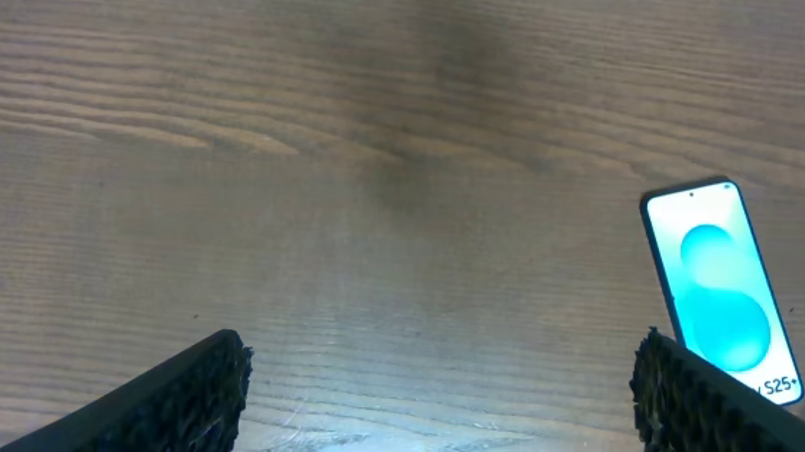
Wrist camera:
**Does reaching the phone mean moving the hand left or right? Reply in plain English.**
Aligning the TCP with the phone requires a shift to the right.

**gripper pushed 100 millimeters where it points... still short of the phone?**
yes

